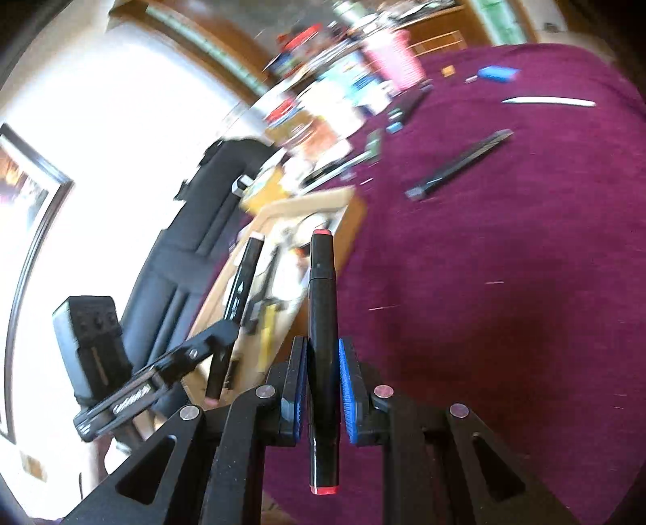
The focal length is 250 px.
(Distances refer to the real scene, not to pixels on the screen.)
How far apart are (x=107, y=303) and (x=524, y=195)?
1.357ft

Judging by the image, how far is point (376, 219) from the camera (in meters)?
0.273

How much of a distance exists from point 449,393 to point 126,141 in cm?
189.4

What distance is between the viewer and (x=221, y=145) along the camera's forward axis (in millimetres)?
1357

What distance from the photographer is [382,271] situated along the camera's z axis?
0.232 meters

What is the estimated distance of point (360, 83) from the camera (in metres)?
0.394

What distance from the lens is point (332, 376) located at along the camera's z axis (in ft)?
0.351

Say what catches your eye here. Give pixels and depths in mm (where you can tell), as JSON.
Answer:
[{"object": "bench", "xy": [525, 283], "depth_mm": 136}, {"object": "dark chair", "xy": [194, 226], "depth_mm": 1217}, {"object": "black pen", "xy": [460, 166], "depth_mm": 213}, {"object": "white strip", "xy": [549, 101]}, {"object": "red-capped black marker", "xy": [322, 347], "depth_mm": 113}]

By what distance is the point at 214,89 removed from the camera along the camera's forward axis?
138.4 centimetres

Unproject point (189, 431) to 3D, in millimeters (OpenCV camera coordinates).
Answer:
(-37, 44, 54)

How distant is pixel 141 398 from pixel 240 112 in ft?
6.799

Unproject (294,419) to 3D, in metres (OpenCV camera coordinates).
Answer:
(-0.008, 0.044, 0.068)

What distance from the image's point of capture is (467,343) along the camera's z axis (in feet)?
0.491

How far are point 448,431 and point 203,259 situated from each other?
4.393 ft

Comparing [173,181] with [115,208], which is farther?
[173,181]

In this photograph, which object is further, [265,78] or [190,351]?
[265,78]

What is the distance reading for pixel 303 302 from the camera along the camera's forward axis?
0.228 m

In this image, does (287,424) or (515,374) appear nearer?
(287,424)
